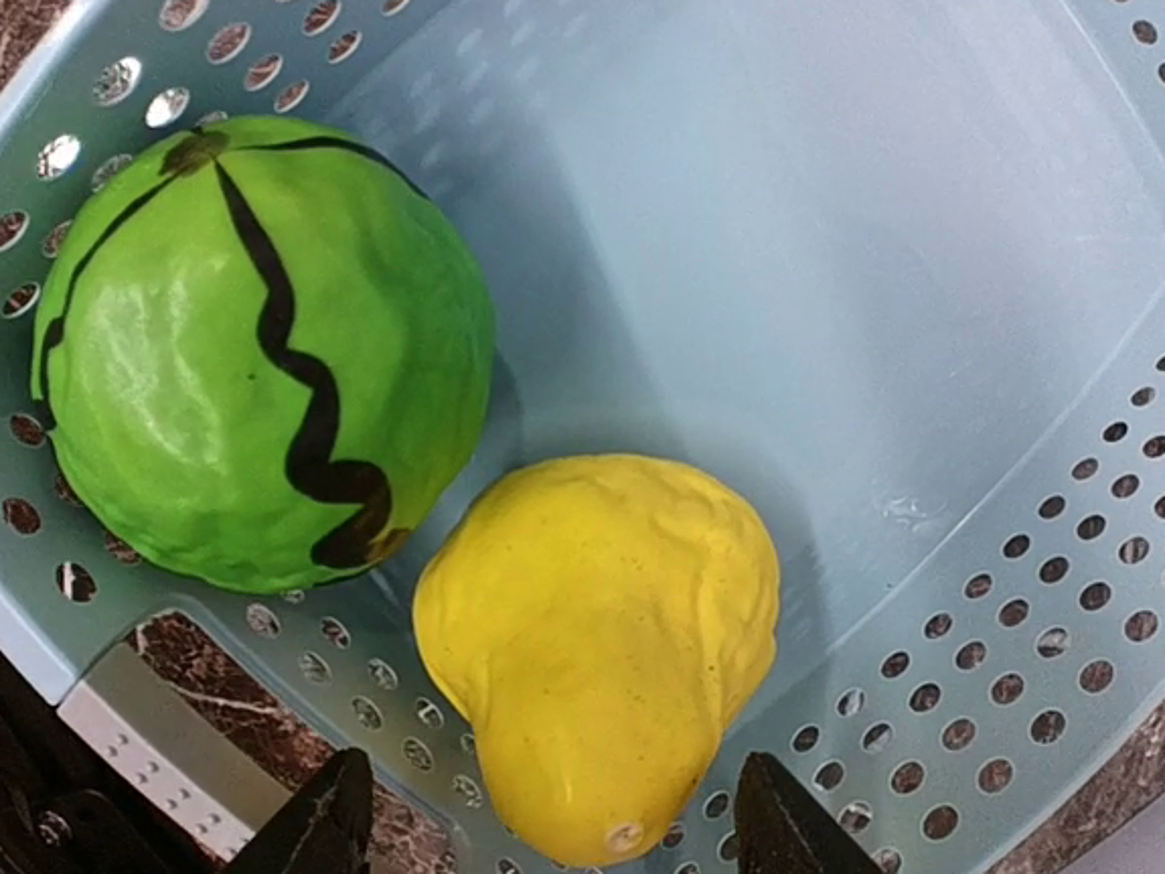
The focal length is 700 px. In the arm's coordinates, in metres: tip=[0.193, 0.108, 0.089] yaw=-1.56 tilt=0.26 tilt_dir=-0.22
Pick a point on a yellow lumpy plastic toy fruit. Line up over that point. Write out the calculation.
Yellow lumpy plastic toy fruit: pixel (596, 609)
Where the gripper would land: (555, 789)
Offset right in the picture ≈ 0.007 m
Offset up in the picture ≈ 0.021 m
Picture right, in the arm's axes = (cos(yaw), sin(yaw)) = (cos(-1.56), sin(-1.56)) = (0.011, -1.000)
Picture up, in the arm's axes = (-sin(yaw), cos(yaw)) = (1.000, 0.011)
Move = offset right · picture right + offset up · picture up = 0.007 · (0.011, -1.000) + 0.021 · (1.000, 0.011) = (0.021, -0.007) m
New position = tip + move = (0.193, 0.108) + (0.021, -0.007) = (0.214, 0.101) m
Distance to move = √(0.021² + (-0.007)²) = 0.022 m
Already lined up (within 0.02 m)? 0.022 ≥ 0.02, so no
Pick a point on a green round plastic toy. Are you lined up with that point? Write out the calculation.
Green round plastic toy: pixel (262, 355)
Where the gripper would land: (555, 789)
Offset right in the picture ≈ -0.035 m
Offset up in the picture ≈ 0.063 m
Picture right, in the arm's axes = (cos(yaw), sin(yaw)) = (cos(-1.56), sin(-1.56)) = (0.011, -1.000)
Picture up, in the arm's axes = (-sin(yaw), cos(yaw)) = (1.000, 0.011)
Move = offset right · picture right + offset up · picture up = -0.035 · (0.011, -1.000) + 0.063 · (1.000, 0.011) = (0.063, 0.036) m
New position = tip + move = (0.193, 0.108) + (0.063, 0.036) = (0.256, 0.144) m
Distance to move = √(0.063² + 0.036²) = 0.073 m
Lined up (within 0.02 m)? 0.073 ≥ 0.02, so no
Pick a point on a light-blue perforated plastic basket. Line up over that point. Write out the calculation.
Light-blue perforated plastic basket: pixel (839, 228)
Where the gripper would land: (555, 789)
Offset right in the picture ≈ 0.074 m
Offset up in the picture ≈ 0.088 m
Picture right, in the arm's axes = (cos(yaw), sin(yaw)) = (cos(-1.56), sin(-1.56)) = (0.011, -1.000)
Picture up, in the arm's axes = (-sin(yaw), cos(yaw)) = (1.000, 0.011)
Move = offset right · picture right + offset up · picture up = 0.074 · (0.011, -1.000) + 0.088 · (1.000, 0.011) = (0.089, -0.073) m
New position = tip + move = (0.193, 0.108) + (0.089, -0.073) = (0.282, 0.035) m
Distance to move = √(0.089² + (-0.073)²) = 0.115 m
Already lined up (within 0.02 m)? 0.115 ≥ 0.02, so no
